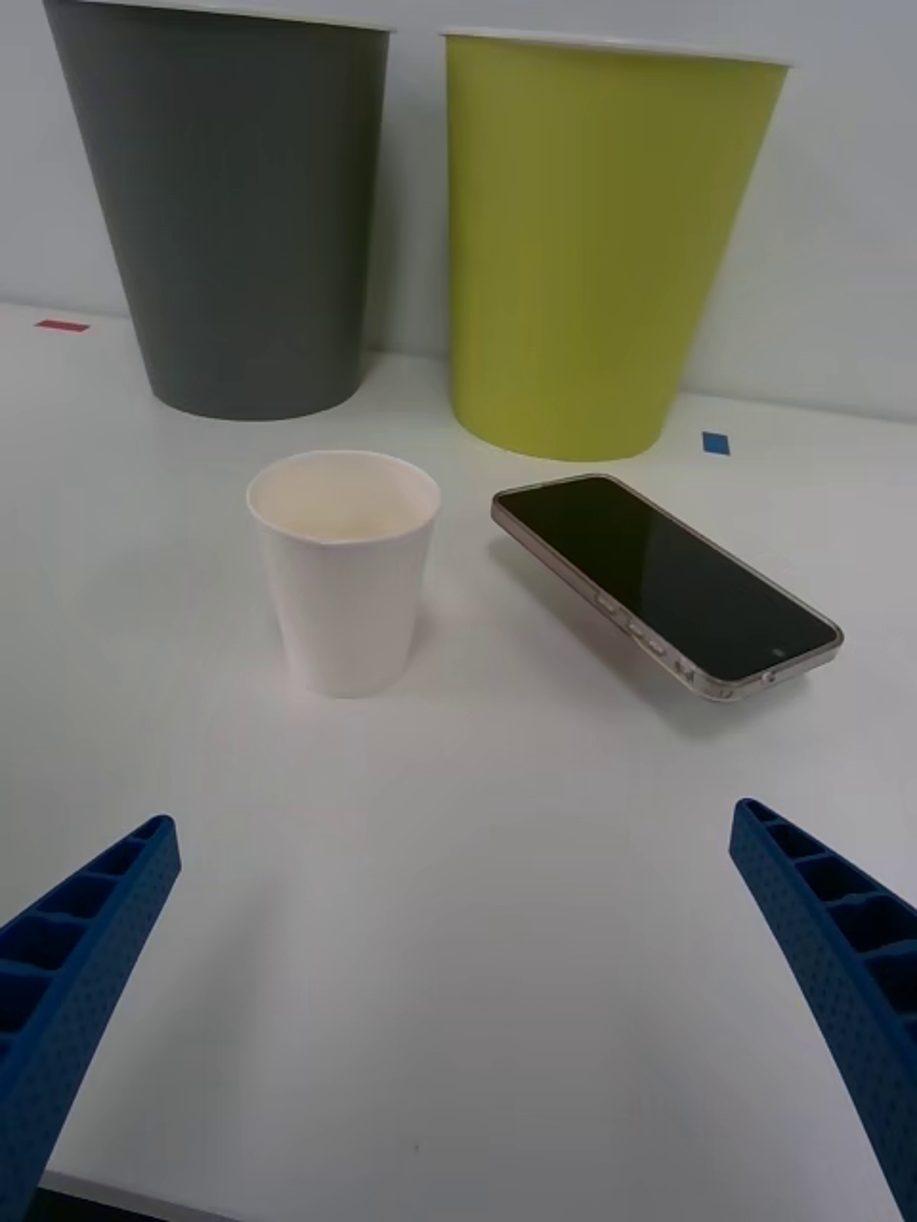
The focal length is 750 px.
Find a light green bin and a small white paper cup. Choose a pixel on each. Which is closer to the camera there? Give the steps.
Light green bin: pixel (591, 239), depth ≈ 42.1 cm
Small white paper cup: pixel (346, 569), depth ≈ 26.1 cm
Comparison: 26.1 < 42.1
Closer to the camera: small white paper cup
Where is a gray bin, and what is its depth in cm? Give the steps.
Pixel: (235, 210)
Edges: (184, 411), (216, 13)
Size in the image = √((216 − 184)² + (411 − 13)²) = 399 px
Real size ≈ 23.1 cm
Depth = focal length × real size / size in the image = 750 × 23.1 / 399 = 43.4 cm
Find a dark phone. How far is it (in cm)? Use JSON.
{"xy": [665, 577], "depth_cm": 33.3}
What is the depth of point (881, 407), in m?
0.626
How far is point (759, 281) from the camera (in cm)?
58.3
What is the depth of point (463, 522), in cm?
43.4
